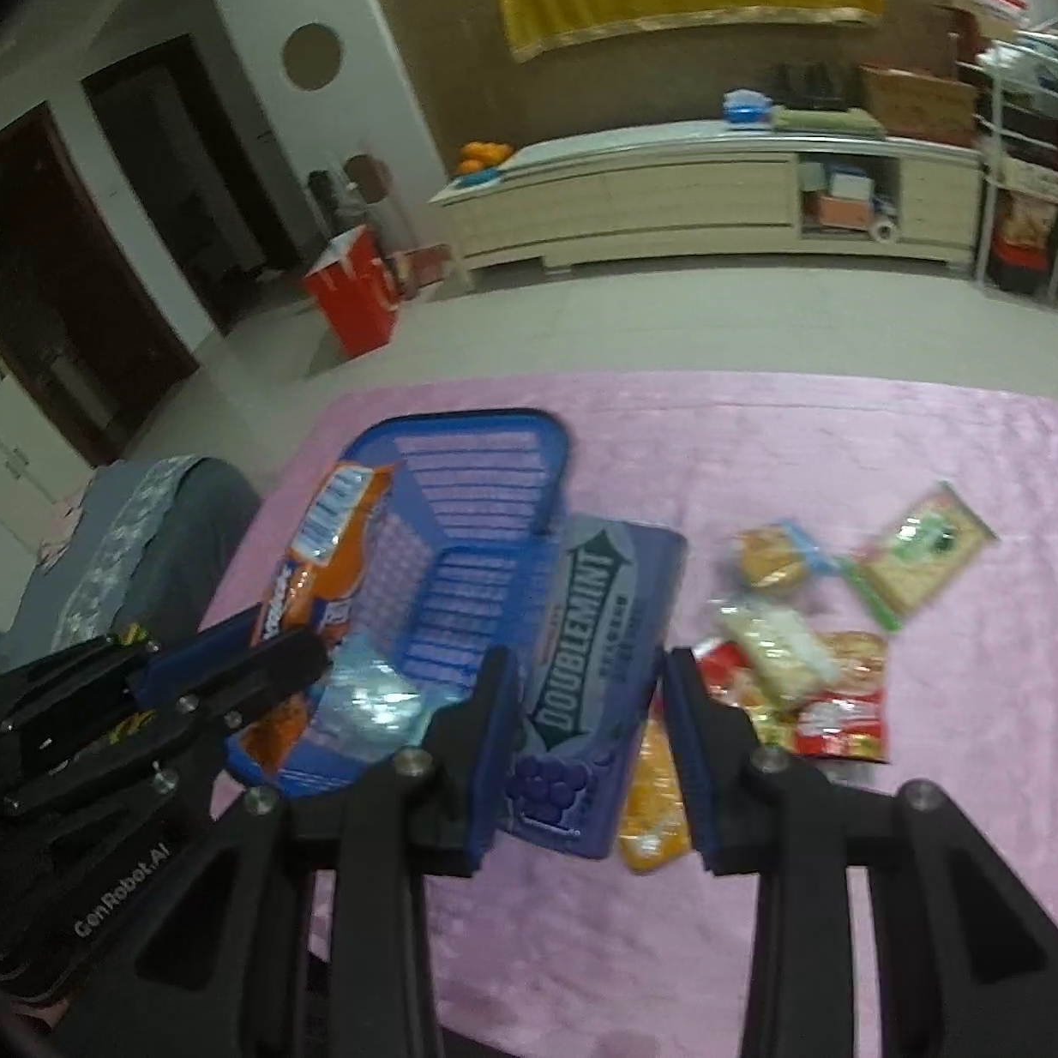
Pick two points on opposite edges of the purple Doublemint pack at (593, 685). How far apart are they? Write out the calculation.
Physical span ≈ 2.8 cm
Edge pixels: (528, 669), (650, 699)
Span in the image = √((650 - 528)² + (699 - 669)²) = 126 px
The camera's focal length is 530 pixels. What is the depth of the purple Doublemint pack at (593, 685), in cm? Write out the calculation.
Distance from the camera = focal length · physical span / span in the image = 530 · 2.8 / 126 = 11.8 cm
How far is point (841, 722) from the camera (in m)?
0.27
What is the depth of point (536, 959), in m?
0.23
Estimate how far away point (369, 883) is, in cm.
5.1
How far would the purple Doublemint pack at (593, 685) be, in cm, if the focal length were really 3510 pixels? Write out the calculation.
Distance from the camera = focal length · physical span / span in the image = 3510 · 2.8 / 126 = 78.0 cm
